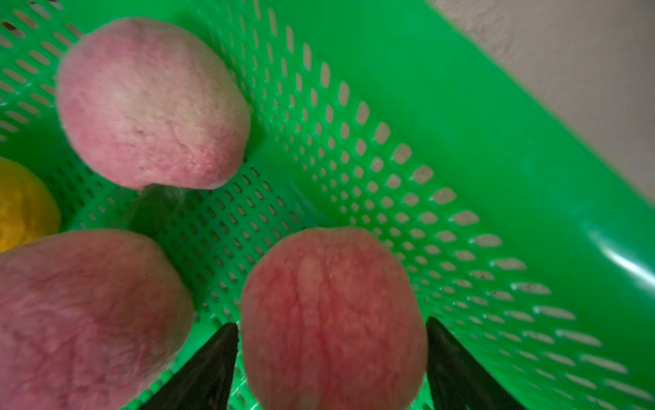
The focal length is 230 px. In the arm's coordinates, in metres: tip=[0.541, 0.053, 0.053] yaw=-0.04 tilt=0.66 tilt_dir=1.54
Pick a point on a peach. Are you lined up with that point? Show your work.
Peach: at (332, 308)
Going straight down, the gripper lands at: (327, 335)
Offset right in the picture ≈ 0.001 m
Offset up in the picture ≈ 0.016 m
Picture right, in the arm's axes = (cos(yaw), sin(yaw)) = (cos(-0.04), sin(-0.04)) = (0.999, -0.040)
Picture up, in the arm's axes = (-sin(yaw), cos(yaw)) = (0.040, 0.999)
Move = offset right × picture right + offset up × picture up = 0.001 × (0.999, -0.040) + 0.016 × (0.040, 0.999) = (0.002, 0.016) m
Target = tip + move = (0.541, 0.053) + (0.002, 0.016) = (0.543, 0.069) m
Distance to move = √(0.002² + 0.016²) = 0.016 m
Lined up (within 0.02 m)? 0.016 < 0.02, so yes
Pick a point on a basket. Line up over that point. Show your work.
Basket: at (495, 141)
Going straight down, the gripper lands at: (327, 335)
Offset right in the picture ≈ 0.035 m
Offset up in the picture ≈ 0.052 m
Picture right, in the arm's axes = (cos(yaw), sin(yaw)) = (cos(-0.04), sin(-0.04)) = (0.999, -0.040)
Picture up, in the arm's axes = (-sin(yaw), cos(yaw)) = (0.040, 0.999)
Move = offset right × picture right + offset up × picture up = 0.035 × (0.999, -0.040) + 0.052 × (0.040, 0.999) = (0.037, 0.051) m
Target = tip + move = (0.541, 0.053) + (0.037, 0.051) = (0.578, 0.104) m
Distance to move = √(0.037² + 0.051²) = 0.063 m
Lined up to begin with (within 0.02 m)? 0.063 ≥ 0.02, so no
